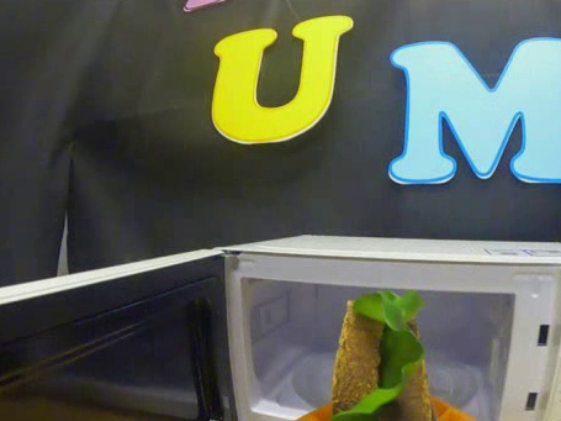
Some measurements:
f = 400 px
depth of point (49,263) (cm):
94.1
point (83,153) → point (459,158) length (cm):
91.5
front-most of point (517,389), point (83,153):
point (517,389)
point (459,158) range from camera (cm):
59.1
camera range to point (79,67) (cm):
98.9
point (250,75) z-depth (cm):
79.4
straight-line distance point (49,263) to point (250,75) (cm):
72.8
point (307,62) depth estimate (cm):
73.9
